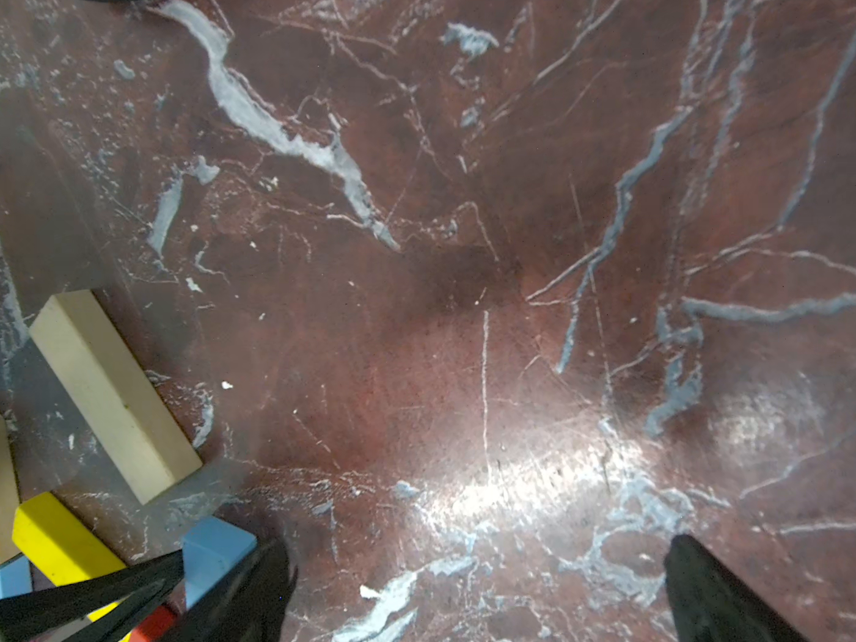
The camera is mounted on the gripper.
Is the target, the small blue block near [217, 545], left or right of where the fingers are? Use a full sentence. Compared with the jaws, the small blue block near [217, 545] is off to the left.
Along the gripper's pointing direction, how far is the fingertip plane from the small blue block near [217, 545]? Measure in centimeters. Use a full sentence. The small blue block near [217, 545] lies ahead of the gripper tips, along the gripper axis, by 5.9 centimeters.
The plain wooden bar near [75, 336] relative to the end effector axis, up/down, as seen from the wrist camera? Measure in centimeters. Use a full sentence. Aligning the fingers with the plain wooden bar near [75, 336], as seen in the wrist camera, takes a vertical move of 0.4 centimeters up.
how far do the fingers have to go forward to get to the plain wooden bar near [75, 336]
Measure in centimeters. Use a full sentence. Along where the gripper points, the separation between its tips and the plain wooden bar near [75, 336] is 9.0 centimeters.
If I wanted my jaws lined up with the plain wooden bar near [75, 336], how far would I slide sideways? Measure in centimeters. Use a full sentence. The arm's lateral step to align the jaws with the plain wooden bar near [75, 336] is 17.1 centimeters left.
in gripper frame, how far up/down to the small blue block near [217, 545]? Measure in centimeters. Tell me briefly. Shift 7.7 centimeters down.
